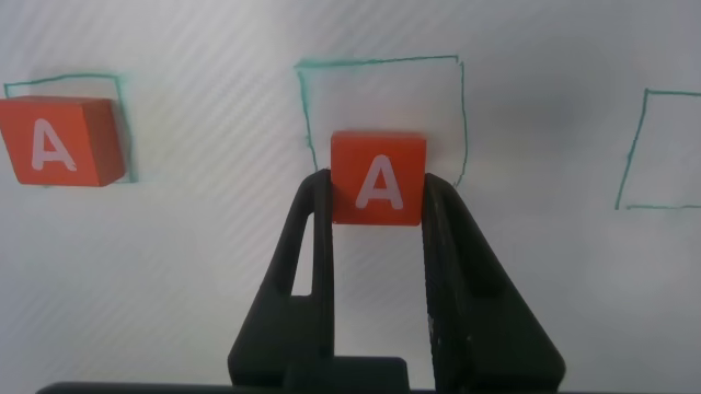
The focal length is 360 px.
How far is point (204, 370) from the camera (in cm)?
18.0
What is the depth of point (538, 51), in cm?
12.0
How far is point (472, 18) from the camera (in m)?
0.12
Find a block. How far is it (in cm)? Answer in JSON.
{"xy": [59, 129], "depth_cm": 11.8}
